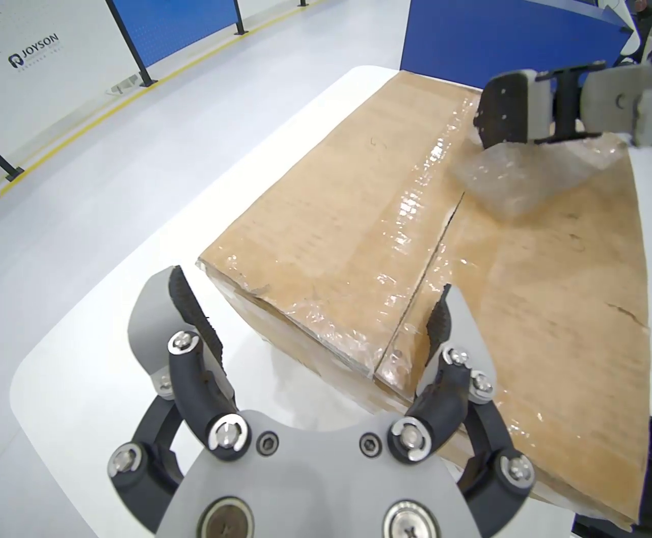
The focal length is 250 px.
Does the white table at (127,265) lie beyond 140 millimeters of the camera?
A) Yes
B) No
A)

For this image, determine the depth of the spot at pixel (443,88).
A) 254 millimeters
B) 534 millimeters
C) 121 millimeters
A)

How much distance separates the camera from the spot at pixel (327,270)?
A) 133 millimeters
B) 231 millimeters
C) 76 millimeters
A)

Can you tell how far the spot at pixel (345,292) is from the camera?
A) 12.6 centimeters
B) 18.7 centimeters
A)

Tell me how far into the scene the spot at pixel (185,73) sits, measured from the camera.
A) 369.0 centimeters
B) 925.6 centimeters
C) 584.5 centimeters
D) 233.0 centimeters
D)

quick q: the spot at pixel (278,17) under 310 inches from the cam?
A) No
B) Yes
B)

